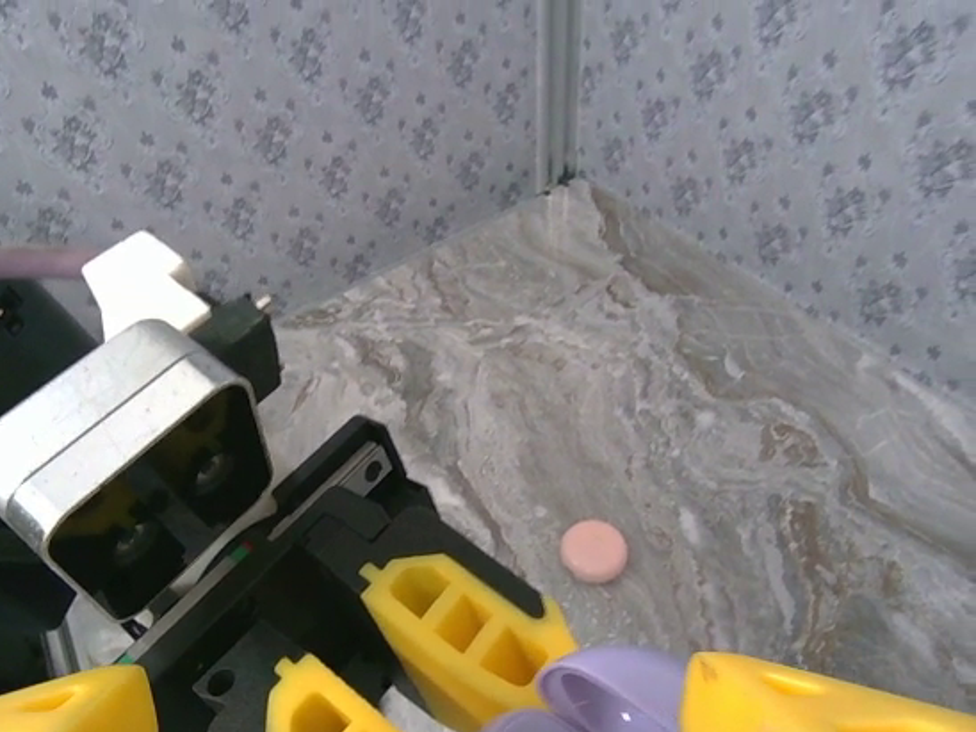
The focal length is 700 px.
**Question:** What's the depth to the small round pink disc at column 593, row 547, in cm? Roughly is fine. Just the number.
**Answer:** 52

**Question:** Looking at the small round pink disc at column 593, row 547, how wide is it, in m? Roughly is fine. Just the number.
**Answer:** 0.05

